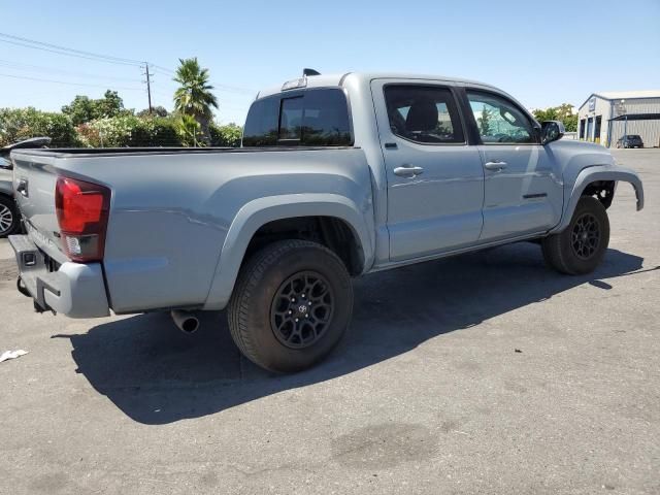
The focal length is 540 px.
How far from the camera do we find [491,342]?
391 cm

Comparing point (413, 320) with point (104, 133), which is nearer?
point (413, 320)

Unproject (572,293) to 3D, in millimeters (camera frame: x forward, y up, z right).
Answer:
(5070, -433, 2289)

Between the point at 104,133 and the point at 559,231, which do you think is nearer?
the point at 559,231

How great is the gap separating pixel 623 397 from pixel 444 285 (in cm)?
254

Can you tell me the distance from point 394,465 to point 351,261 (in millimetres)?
1638

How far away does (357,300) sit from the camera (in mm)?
5105

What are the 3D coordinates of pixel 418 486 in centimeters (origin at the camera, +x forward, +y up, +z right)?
(233, -104, 38)

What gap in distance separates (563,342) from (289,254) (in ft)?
7.01

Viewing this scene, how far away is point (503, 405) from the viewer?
118 inches

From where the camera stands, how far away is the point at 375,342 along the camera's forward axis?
4.00m

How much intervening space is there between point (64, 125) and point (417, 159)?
87.9 feet

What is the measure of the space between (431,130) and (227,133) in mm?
44638

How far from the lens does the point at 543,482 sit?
2338mm

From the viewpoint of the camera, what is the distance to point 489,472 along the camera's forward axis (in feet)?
7.91

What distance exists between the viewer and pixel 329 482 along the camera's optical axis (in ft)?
7.80

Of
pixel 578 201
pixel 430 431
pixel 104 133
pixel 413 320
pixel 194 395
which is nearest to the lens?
pixel 430 431

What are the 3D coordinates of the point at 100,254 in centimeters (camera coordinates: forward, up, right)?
(271, -3, -116)

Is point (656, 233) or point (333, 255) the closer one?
point (333, 255)

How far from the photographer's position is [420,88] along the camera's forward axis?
4.21 metres

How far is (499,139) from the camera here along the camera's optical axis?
4.71 meters

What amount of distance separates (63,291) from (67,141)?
2721cm

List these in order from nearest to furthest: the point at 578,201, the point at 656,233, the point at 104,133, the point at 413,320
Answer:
the point at 413,320 → the point at 578,201 → the point at 656,233 → the point at 104,133
